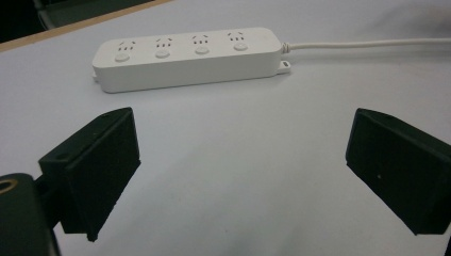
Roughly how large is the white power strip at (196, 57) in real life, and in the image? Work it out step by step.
True size ≈ 19.4 cm
Opposite edges: (94, 68), (280, 49)
Size in pixels = √((280 - 94)² + (68 - 49)²) = 187 px
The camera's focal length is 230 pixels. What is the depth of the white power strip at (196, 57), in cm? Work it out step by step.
Depth = focal length · true size / size in pixels = 230 · 19.4 / 187 = 23.9 cm
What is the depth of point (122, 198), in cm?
16.2
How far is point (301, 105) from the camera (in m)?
0.23
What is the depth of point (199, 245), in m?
0.14
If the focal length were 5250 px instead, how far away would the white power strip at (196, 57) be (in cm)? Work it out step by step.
Depth = focal length · true size / size in pixels = 5250 · 19.4 / 187 = 544.7 cm
